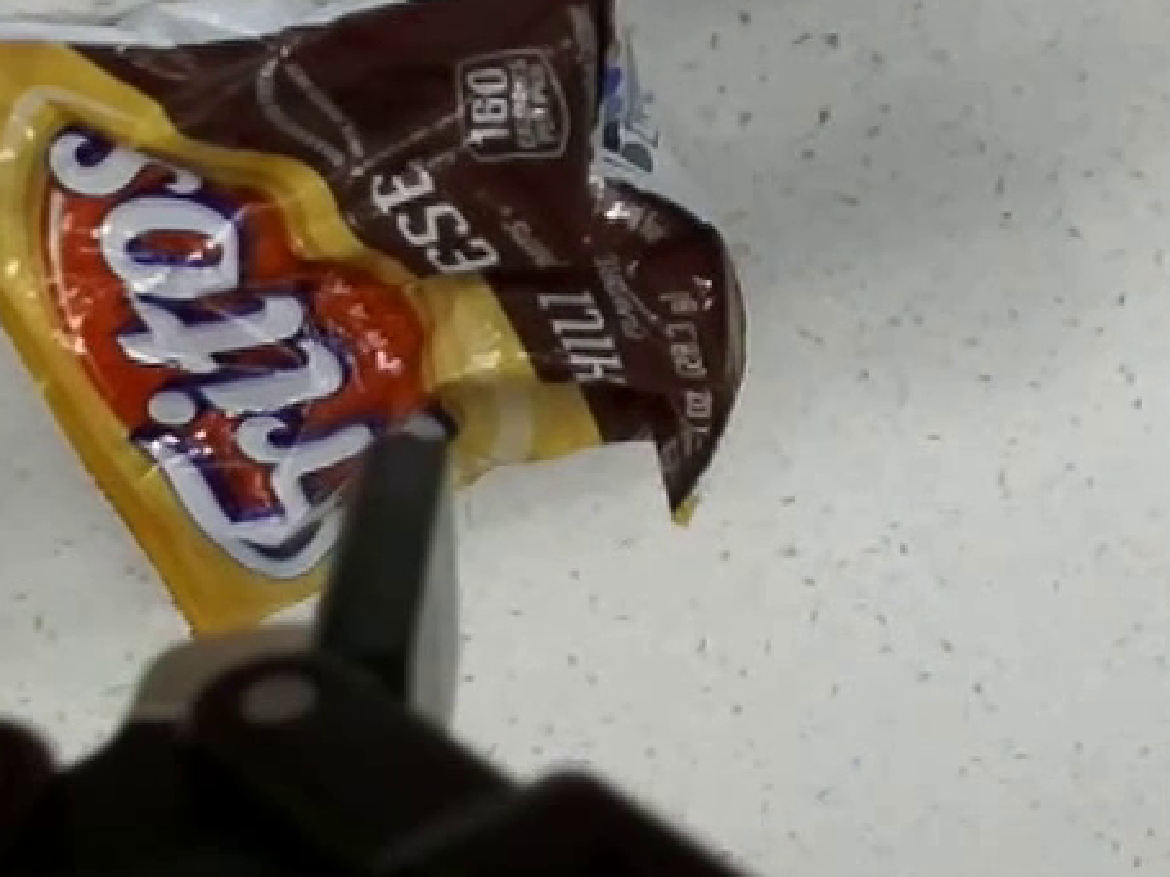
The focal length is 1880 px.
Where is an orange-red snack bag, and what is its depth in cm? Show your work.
Position in the image: (320, 225)
Edge pixels: (21, 349), (670, 178)
Size in pixels = √((670 - 21)² + (349 - 178)²) = 671 px
True size ≈ 11.5 cm
Distance = focal length × true size / size in pixels = 1880 × 11.5 / 671 = 32.2 cm
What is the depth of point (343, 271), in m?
0.31
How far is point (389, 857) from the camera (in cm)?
9.5
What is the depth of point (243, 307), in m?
0.32
